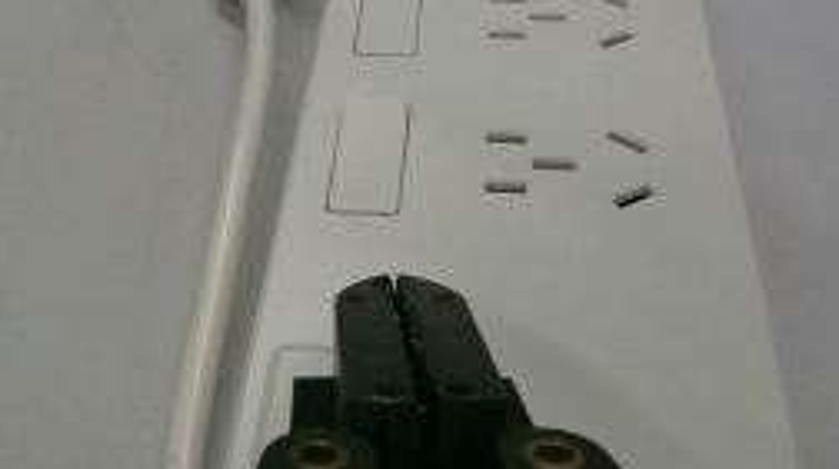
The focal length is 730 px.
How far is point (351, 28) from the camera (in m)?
0.162
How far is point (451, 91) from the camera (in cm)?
14.9
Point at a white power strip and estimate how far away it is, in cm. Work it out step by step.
Position in the image: (511, 167)
Opposite edges: (278, 234), (747, 234)
Size in the image = 747 - 278 = 469 px
True size ~ 8.3 cm
Depth = focal length * true size / size in the image = 730 * 8.3 / 469 = 12.9 cm
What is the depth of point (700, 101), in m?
0.142
